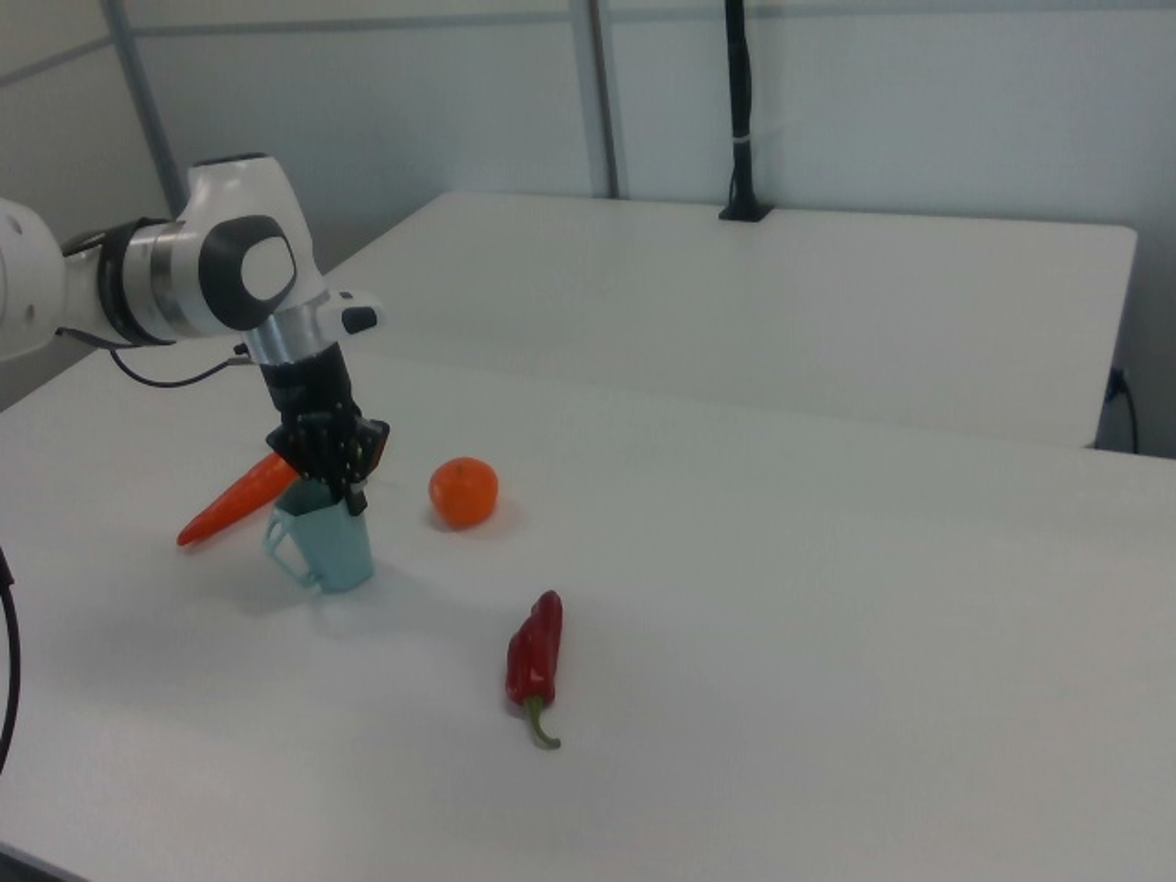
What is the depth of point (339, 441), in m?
1.07
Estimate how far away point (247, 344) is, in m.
1.01
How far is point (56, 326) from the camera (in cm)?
71.9
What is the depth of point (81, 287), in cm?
89.4
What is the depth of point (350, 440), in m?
1.07
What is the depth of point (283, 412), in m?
1.04
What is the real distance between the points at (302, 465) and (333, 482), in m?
0.03
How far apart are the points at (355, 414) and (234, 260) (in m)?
0.22
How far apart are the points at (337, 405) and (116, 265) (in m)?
0.23
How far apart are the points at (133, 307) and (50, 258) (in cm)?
20.0
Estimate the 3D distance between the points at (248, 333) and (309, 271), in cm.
7.8
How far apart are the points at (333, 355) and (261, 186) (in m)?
0.17
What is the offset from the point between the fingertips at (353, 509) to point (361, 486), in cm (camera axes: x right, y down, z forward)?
1.1, -2.5, -1.7
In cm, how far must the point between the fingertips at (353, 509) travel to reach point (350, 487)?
3.4
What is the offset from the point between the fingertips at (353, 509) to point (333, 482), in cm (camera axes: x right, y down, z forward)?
-1.6, -2.8, -1.9
